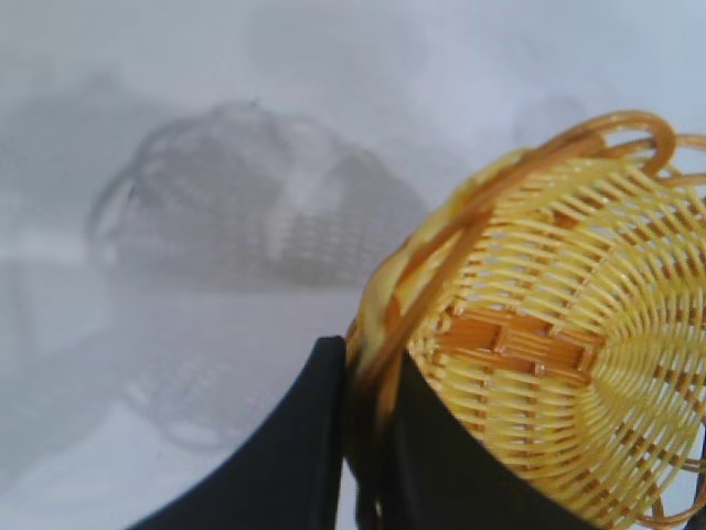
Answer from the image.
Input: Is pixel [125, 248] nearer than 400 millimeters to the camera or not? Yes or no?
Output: yes
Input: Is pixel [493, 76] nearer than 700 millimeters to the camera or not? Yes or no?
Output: yes
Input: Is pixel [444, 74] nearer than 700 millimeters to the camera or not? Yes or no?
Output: yes
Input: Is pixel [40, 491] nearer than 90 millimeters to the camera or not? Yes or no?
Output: no
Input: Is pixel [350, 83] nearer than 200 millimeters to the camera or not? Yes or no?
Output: no
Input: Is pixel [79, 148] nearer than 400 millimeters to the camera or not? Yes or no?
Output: yes
